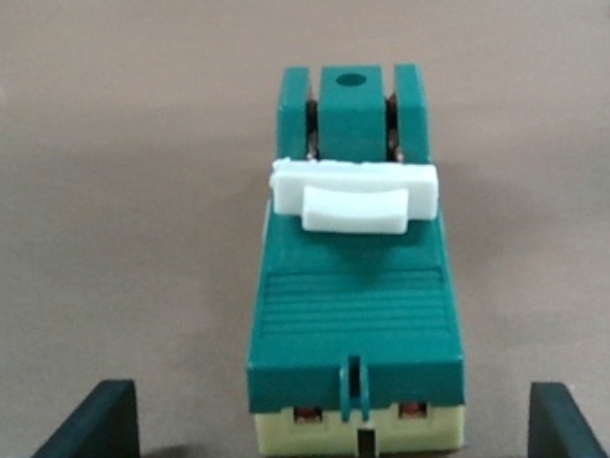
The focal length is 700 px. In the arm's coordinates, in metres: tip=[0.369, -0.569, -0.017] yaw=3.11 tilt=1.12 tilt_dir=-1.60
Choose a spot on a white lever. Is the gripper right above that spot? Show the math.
White lever: at (351, 195)
Where the gripper would land: (334, 425)
Offset right in the image ≈ 0.005 m
Offset up in the image ≈ 0.024 m
Image right, in the arm's axes = (cos(yaw), sin(yaw)) = (cos(3.11), sin(3.11)) = (-1.000, 0.032)
Image up, in the arm's axes = (-sin(yaw), cos(yaw)) = (-0.032, -1.000)
Move = offset right * image right + offset up * image up = 0.005 * (-1.000, 0.032) + 0.024 * (-0.032, -1.000) = (-0.006, -0.024) m
Target = tip + move = (0.369, -0.569) + (-0.006, -0.024) = (0.363, -0.593) m
Length of the move = sqrt((-0.006)^2 + (-0.024)^2) = 0.025 m
Lined up (within 0.02 m)? 0.025 >= 0.02, so no
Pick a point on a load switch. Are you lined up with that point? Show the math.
Load switch: at (355, 301)
Where the gripper would land: (334, 425)
Offset right in the image ≈ 0.007 m
Offset up in the image ≈ 0.003 m
Image right, in the arm's axes = (cos(yaw), sin(yaw)) = (cos(3.11), sin(3.11)) = (-1.000, 0.032)
Image up, in the arm's axes = (-sin(yaw), cos(yaw)) = (-0.032, -1.000)
Move = offset right * image right + offset up * image up = 0.007 * (-1.000, 0.032) + 0.003 * (-0.032, -1.000) = (-0.007, -0.003) m
Target = tip + move = (0.369, -0.569) + (-0.007, -0.003) = (0.362, -0.572) m
Length of the move = sqrt((-0.007)^2 + (-0.003)^2) = 0.008 m
Lined up (within 0.02 m)? 0.008 < 0.02, so yes
